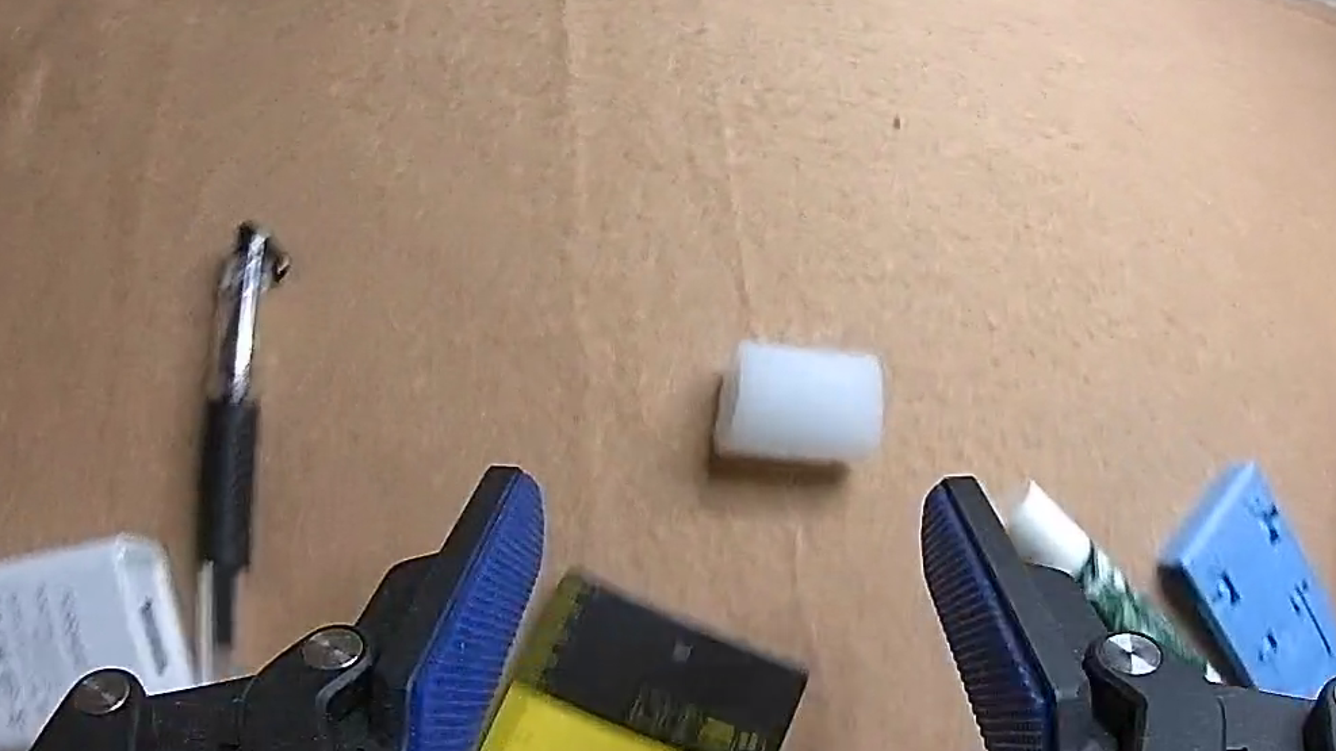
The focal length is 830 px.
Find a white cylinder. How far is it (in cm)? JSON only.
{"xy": [800, 403], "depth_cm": 15.0}
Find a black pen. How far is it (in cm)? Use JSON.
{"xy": [232, 428], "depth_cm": 12.6}
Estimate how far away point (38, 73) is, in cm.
14.7
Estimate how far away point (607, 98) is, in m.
0.179
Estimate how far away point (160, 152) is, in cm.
14.9
